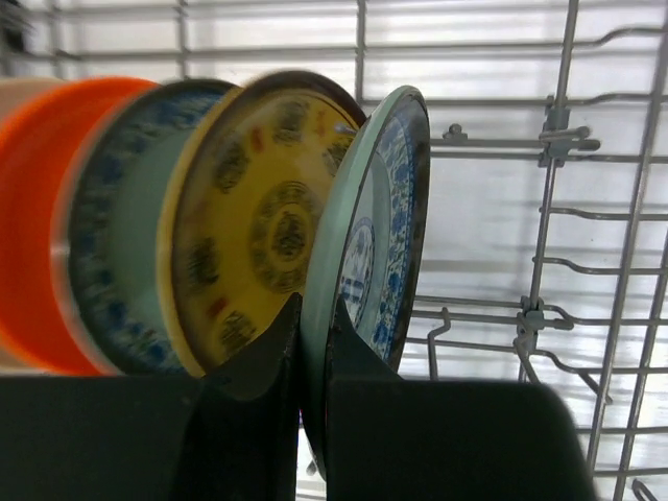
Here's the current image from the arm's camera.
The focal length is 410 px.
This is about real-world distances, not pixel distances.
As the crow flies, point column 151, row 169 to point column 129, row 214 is 2.2 cm.
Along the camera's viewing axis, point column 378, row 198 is 18.7 cm out.
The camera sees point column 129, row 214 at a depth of 17.2 cm.
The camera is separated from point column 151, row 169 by 17.7 cm.
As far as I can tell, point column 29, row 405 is 3.3 cm from the camera.
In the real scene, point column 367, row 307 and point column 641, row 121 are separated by 19.8 cm, point to point.
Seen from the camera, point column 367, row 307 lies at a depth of 20.2 cm.
